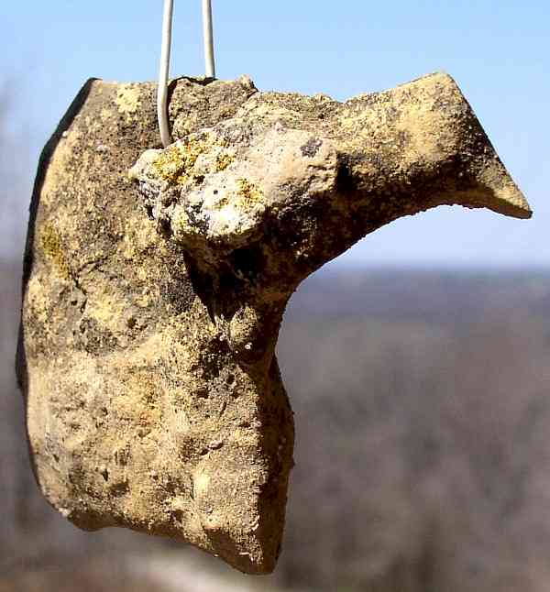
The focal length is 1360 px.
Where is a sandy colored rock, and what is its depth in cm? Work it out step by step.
Pixel: (208, 287)
Edges: (58, 507), (435, 74)
Size in the image = √((435 - 58)² + (507 - 74)²) = 574 px
Actual size ≈ 8.5 cm
Distance from the camera = focal length × actual size / size in the image = 1360 × 8.5 / 574 = 20.1 cm
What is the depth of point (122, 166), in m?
0.212
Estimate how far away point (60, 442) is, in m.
0.228
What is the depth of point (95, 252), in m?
0.216
